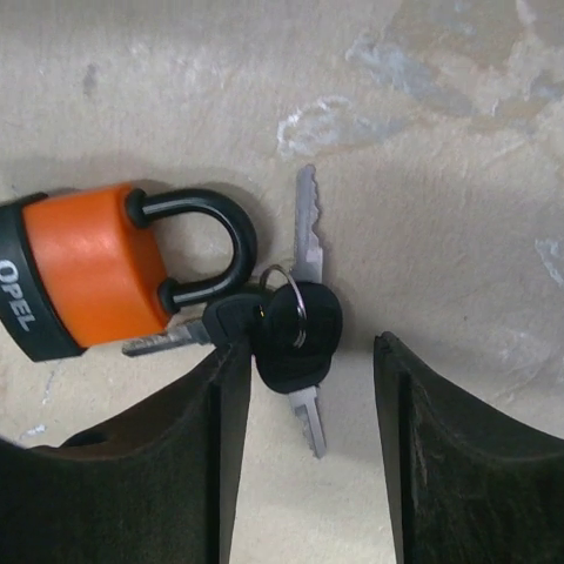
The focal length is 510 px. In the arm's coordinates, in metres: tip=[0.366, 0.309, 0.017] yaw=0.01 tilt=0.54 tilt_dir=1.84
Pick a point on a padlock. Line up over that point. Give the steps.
Padlock: at (81, 290)
Where the gripper would land: (311, 342)
Error right in the picture ≈ -0.058 m
Error up in the picture ≈ 0.021 m
Picture right, in the arm's axes = (cos(yaw), sin(yaw)) = (cos(0.01), sin(0.01)) = (1.000, 0.010)
Picture up, in the arm's axes = (-sin(yaw), cos(yaw)) = (-0.010, 1.000)
Move = error right * picture right + error up * picture up = -0.058 * (1.000, 0.010) + 0.021 * (-0.010, 1.000) = (-0.058, 0.020) m
Goal = tip + move = (0.366, 0.309) + (-0.058, 0.020) = (0.308, 0.329) m
Length of the move = sqrt((-0.058)^2 + 0.020^2) = 0.061 m
Lined up before the move (within 0.02 m)? 0.061 >= 0.02, so no
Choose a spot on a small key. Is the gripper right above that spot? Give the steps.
Small key: at (229, 320)
Where the gripper would land: (311, 342)
Error right in the picture ≈ -0.024 m
Error up in the picture ≈ 0.007 m
Picture right, in the arm's axes = (cos(yaw), sin(yaw)) = (cos(0.01), sin(0.01)) = (1.000, 0.010)
Picture up, in the arm's axes = (-sin(yaw), cos(yaw)) = (-0.010, 1.000)
Move = error right * picture right + error up * picture up = -0.024 * (1.000, 0.010) + 0.007 * (-0.010, 1.000) = (-0.024, 0.007) m
Goal = tip + move = (0.366, 0.309) + (-0.024, 0.007) = (0.342, 0.316) m
Length of the move = sqrt((-0.024)^2 + 0.007^2) = 0.025 m
Lined up (within 0.02 m)? 0.025 >= 0.02, so no
